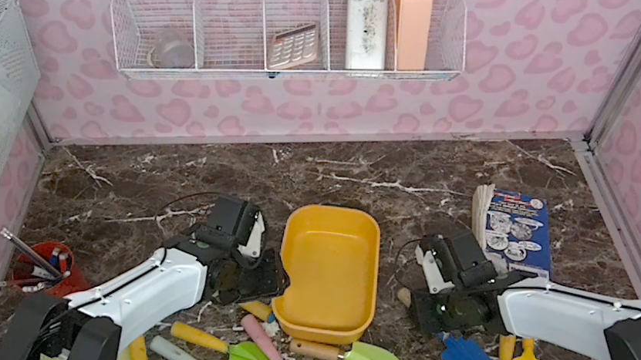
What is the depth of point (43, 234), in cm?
108.9
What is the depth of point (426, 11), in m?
0.847
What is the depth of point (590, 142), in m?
1.249
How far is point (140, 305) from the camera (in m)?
0.556
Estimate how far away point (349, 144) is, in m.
1.226
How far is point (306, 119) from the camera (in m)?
1.240
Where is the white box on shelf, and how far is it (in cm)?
(367, 5), 93.5 cm
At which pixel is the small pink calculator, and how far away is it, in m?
(298, 45), 0.963 m
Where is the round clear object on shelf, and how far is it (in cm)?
(168, 53), 94.8 cm
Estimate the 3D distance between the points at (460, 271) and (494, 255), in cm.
27.1
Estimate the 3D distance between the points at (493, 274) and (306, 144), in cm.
56.5
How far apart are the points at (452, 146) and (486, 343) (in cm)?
44.7
